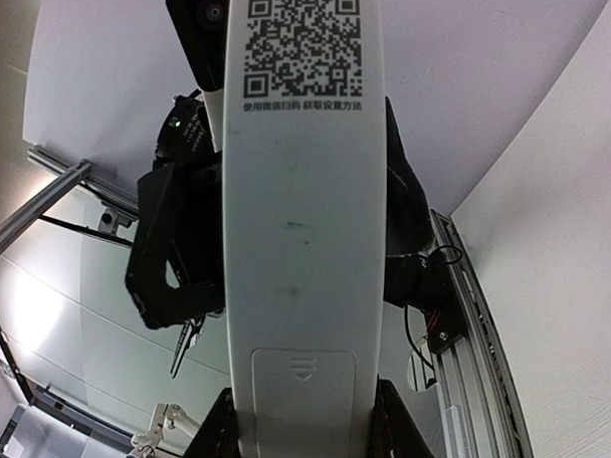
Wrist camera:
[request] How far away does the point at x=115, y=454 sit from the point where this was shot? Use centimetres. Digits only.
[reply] 230.5
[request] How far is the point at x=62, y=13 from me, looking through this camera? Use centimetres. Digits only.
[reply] 45.6
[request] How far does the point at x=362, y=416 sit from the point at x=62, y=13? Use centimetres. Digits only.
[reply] 76.3
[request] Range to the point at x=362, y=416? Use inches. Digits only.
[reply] 3.1
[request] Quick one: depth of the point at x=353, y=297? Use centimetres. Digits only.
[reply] 7.3
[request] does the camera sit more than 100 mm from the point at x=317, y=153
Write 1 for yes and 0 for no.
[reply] 0
